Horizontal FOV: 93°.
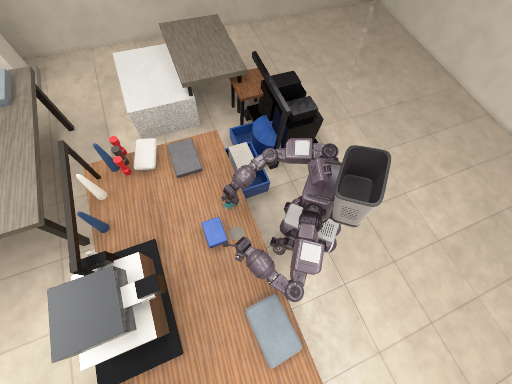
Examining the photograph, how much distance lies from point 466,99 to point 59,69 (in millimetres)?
5750

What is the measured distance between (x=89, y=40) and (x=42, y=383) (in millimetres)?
3924

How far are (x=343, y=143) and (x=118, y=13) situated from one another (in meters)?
3.416

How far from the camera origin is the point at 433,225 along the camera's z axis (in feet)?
8.856

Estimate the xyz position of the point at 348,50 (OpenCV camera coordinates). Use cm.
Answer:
(147.2, -225.2, 388.1)

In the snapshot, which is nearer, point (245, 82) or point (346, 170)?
point (346, 170)

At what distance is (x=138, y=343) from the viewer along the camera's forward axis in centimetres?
115.6

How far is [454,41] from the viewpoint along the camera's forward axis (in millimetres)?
3638

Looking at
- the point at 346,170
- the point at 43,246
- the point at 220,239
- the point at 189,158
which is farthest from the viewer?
the point at 43,246

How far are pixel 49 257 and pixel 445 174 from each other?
4394 millimetres

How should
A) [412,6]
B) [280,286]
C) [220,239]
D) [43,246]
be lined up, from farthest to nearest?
1. [412,6]
2. [43,246]
3. [220,239]
4. [280,286]

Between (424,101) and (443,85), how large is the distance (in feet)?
1.784

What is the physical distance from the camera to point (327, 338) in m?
2.158

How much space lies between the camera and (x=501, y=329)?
7.537 feet

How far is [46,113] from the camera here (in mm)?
2942

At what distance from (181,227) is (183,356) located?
0.759m

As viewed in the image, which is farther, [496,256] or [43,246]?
[496,256]

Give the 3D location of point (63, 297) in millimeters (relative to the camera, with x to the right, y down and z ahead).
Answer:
(-854, 468, 1082)

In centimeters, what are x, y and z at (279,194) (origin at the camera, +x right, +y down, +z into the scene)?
(26.2, 2.8, 271.8)

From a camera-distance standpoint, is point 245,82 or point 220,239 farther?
point 245,82

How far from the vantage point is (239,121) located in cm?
311.1

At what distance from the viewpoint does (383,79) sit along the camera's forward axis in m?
3.653

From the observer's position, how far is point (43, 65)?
326.3 cm
